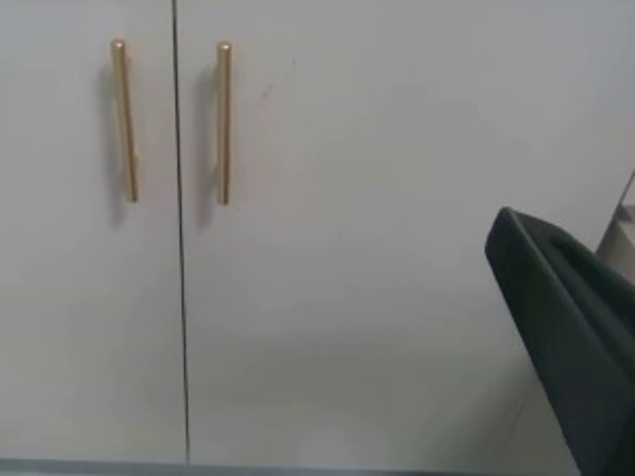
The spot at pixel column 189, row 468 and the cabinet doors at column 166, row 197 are 20.0 inches apart.
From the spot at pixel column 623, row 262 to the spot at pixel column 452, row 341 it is 7.1 inches.
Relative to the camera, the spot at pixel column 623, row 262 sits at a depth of 27.2 inches.
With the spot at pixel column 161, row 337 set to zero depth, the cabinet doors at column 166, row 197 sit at -4.5 inches.
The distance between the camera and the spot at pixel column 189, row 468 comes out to 37.7 inches.
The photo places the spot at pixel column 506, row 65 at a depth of 22.4 inches.
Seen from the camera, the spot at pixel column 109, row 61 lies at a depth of 20.7 inches.
